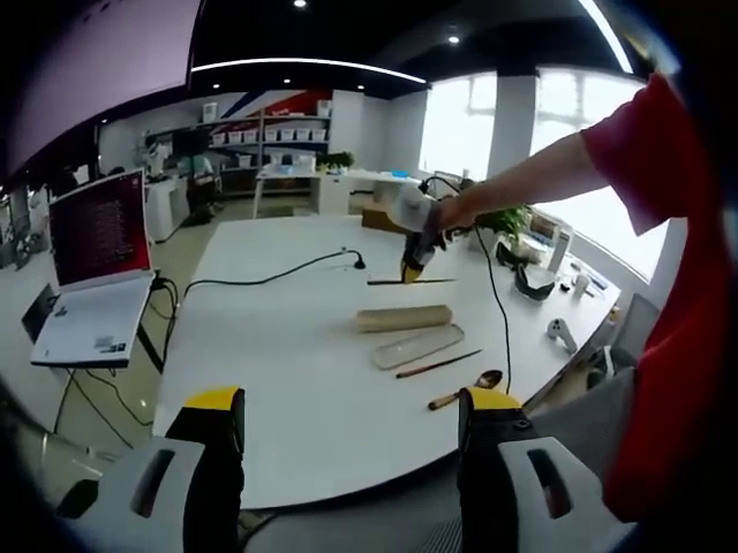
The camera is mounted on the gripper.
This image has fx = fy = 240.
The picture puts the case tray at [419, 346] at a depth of 1.7 feet.
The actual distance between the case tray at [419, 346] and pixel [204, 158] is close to 14.4 feet.
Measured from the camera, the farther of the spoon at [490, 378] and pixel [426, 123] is pixel [426, 123].
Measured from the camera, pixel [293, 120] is 15.4 feet away.
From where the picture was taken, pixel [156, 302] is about 5.6 feet away.
